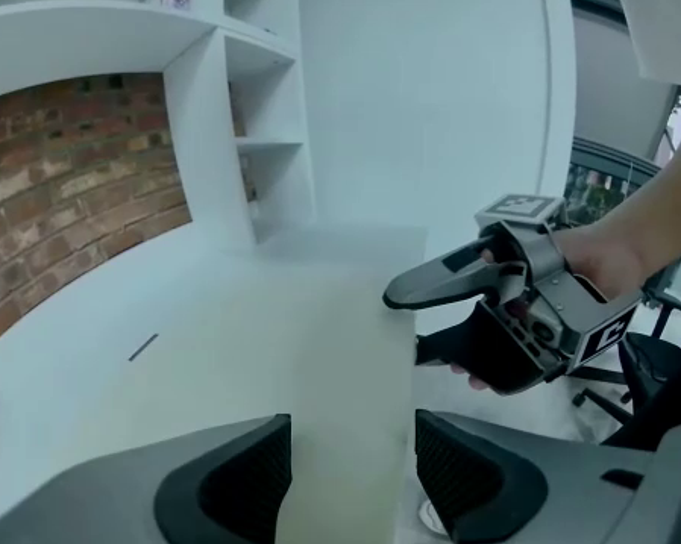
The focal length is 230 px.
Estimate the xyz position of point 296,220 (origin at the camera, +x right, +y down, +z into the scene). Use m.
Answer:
(-0.147, -0.175, 0.766)

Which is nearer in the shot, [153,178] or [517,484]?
[517,484]

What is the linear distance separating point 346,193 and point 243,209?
1.223 ft

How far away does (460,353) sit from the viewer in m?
0.174

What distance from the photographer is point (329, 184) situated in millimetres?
752

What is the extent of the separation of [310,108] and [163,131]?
434mm

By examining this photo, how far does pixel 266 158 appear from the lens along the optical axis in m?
0.706

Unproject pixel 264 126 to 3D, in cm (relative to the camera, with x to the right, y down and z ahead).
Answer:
(-23.7, -46.1, 65.6)

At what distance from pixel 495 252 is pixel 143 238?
74.2 cm

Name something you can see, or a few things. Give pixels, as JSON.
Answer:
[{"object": "white worktop", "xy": [85, 367]}]

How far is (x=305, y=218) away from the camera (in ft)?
2.468

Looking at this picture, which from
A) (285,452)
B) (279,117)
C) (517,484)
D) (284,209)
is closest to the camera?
(517,484)

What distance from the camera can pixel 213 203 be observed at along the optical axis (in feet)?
1.700

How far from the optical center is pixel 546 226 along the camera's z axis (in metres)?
0.138

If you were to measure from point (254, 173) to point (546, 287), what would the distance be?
0.837 metres

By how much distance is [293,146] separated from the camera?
65.1cm

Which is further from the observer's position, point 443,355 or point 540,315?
point 443,355

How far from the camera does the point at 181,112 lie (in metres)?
0.434
